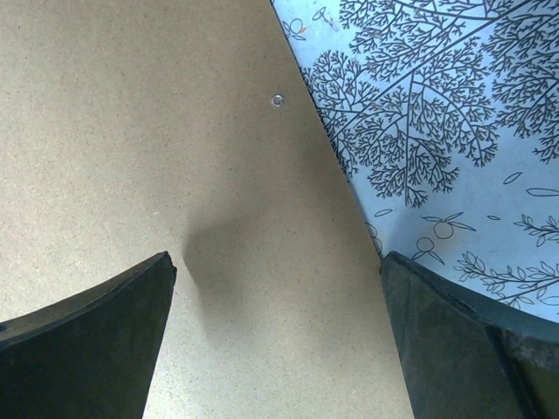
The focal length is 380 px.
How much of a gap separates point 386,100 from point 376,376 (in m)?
0.118

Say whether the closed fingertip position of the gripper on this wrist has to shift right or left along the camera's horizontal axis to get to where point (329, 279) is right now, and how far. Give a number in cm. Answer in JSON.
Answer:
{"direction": "right", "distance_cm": 2.4}

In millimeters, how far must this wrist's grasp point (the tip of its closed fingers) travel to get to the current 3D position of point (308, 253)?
27

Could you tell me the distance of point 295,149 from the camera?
16.3cm

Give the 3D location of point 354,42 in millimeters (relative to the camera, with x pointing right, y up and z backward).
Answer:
(27, 61, -138)

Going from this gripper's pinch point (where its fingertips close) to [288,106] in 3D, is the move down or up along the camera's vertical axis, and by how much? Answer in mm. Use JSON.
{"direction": "up", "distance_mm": 63}

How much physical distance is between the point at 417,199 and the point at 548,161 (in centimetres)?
4.1

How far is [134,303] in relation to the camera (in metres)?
0.109

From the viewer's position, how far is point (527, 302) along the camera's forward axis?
0.410 ft

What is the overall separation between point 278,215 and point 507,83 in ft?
0.333

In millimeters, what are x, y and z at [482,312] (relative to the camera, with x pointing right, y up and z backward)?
(46, -23, -84)

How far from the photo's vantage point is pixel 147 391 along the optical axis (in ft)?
0.389

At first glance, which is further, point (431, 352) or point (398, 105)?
point (398, 105)

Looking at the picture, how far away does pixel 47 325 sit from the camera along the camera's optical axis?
76mm

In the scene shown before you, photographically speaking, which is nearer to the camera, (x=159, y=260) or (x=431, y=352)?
(x=431, y=352)

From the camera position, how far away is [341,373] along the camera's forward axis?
6.93 inches

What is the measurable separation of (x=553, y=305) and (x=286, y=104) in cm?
12.1

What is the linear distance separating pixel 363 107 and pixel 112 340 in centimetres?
11.3

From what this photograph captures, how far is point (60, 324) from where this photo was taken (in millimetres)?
77

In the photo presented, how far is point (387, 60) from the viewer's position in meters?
0.133

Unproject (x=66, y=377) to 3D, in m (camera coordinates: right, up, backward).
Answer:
(-0.043, -0.034, -0.075)

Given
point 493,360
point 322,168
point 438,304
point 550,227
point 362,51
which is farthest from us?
point 322,168

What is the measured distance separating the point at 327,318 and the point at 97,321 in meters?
0.112

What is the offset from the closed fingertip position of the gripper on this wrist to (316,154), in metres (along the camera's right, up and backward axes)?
(0.017, 0.043, -0.009)

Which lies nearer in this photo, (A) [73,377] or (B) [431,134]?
(A) [73,377]

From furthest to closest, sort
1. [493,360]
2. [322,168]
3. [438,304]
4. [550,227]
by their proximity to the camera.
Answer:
1. [322,168]
2. [550,227]
3. [438,304]
4. [493,360]

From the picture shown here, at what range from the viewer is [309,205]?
0.545 feet
